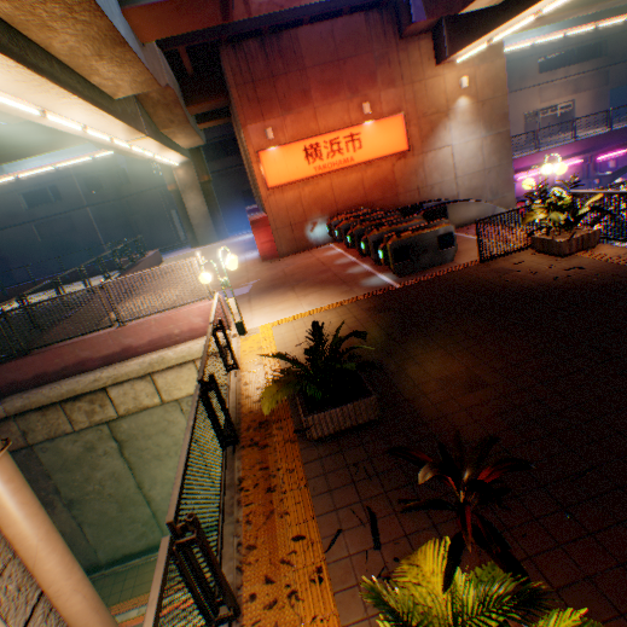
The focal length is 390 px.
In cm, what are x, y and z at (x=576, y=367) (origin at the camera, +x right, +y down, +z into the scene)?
(372, 76, 552)

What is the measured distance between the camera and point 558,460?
4.18 m

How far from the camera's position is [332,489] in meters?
4.58

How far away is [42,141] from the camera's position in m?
18.0

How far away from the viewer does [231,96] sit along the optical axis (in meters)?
16.9

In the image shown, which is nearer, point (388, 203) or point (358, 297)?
point (358, 297)

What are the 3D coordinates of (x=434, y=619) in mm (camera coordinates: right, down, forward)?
(726, 1835, 2366)

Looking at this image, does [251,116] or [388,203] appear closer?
[251,116]

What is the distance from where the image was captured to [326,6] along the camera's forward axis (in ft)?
50.8

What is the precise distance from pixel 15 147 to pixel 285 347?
18400 mm

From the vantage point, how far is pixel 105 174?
3929 centimetres

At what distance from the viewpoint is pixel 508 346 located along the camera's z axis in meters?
6.46

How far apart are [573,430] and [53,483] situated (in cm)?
1254

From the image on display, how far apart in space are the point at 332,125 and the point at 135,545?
17.3m

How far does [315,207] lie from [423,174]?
5.37 m

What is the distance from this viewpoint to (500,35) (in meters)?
13.7

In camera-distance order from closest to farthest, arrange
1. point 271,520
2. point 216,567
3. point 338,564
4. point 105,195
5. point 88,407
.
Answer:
1. point 216,567
2. point 338,564
3. point 271,520
4. point 88,407
5. point 105,195

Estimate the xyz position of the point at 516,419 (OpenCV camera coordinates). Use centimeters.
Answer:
(254, 132, 489)

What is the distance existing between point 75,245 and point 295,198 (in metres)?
31.6

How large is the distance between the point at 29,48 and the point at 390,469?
888cm

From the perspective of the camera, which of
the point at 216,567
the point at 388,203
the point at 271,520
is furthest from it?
the point at 388,203

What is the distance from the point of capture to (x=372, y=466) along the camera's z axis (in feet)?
15.6

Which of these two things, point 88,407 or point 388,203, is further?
point 388,203
